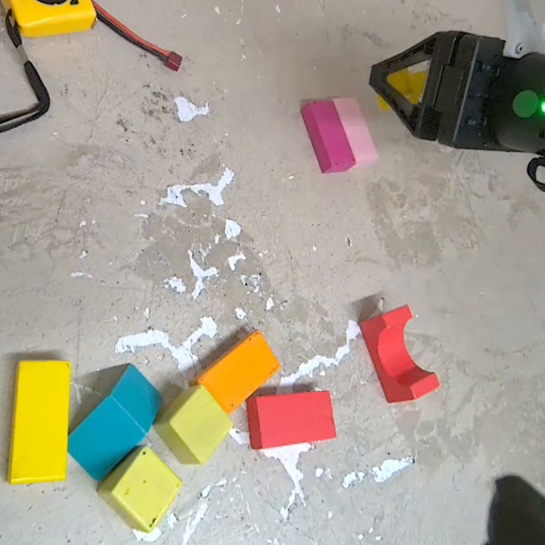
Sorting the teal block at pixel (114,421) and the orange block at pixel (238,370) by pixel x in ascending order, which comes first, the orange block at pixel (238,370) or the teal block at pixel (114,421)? the teal block
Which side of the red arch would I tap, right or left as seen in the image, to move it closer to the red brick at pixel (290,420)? right
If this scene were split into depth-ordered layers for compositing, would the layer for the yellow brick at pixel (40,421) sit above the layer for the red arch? yes
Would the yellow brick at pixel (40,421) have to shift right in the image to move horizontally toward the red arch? yes
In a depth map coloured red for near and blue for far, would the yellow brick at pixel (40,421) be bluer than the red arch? no
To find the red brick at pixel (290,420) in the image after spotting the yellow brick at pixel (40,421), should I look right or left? right
